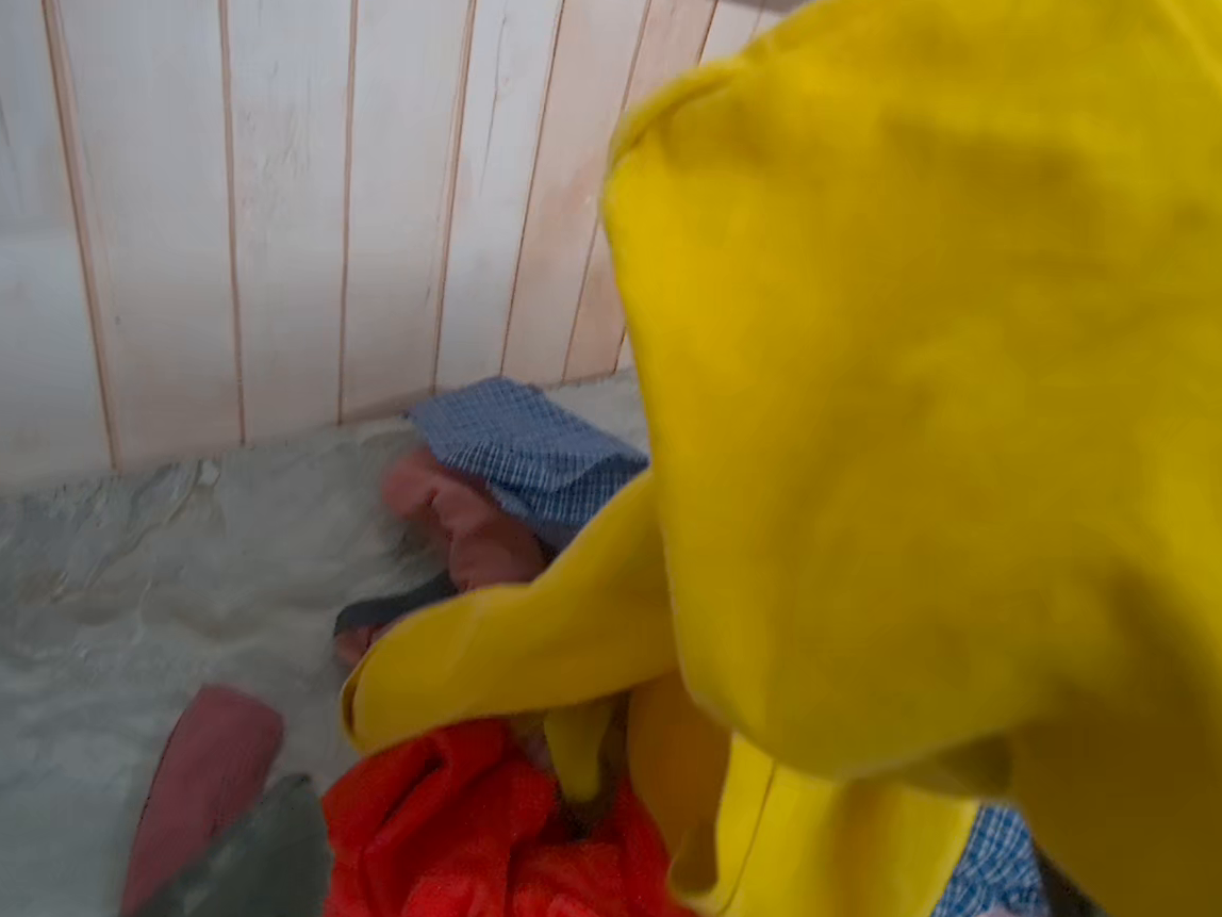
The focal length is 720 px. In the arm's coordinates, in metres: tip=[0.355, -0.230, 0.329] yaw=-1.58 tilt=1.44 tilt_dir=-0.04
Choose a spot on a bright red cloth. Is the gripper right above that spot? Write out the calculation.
Bright red cloth: pixel (480, 911)
Where the gripper would land: below the picture
Offset right in the picture ≈ -0.011 m
Offset up in the picture ≈ 0.068 m
Picture right, in the arm's axes = (cos(yaw), sin(yaw)) = (cos(-1.58), sin(-1.58)) = (-0.009, -1.000)
Picture up, in the arm's axes = (-sin(yaw), cos(yaw)) = (1.000, -0.009)
Move = offset right · picture right + offset up · picture up = -0.011 · (-0.009, -1.000) + 0.068 · (1.000, -0.009) = (0.068, 0.010) m
Goal = tip + move = (0.355, -0.230) + (0.068, 0.010) = (0.423, -0.220) m
Length of the move = √(0.068² + 0.010²) = 0.069 m
Lined up (within 0.02 m)? 0.069 ≥ 0.02, so no
